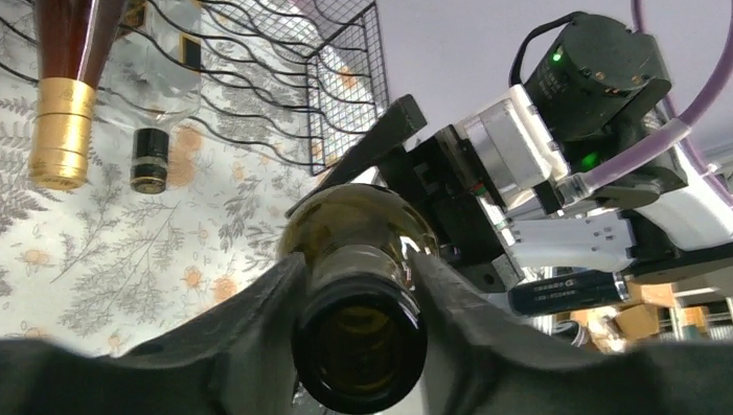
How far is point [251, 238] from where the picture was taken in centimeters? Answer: About 51.1 cm.
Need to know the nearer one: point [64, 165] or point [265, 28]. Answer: Point [64, 165].
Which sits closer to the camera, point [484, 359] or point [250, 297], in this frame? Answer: Point [484, 359].
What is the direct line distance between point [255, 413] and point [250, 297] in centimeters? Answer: About 3.0 cm.
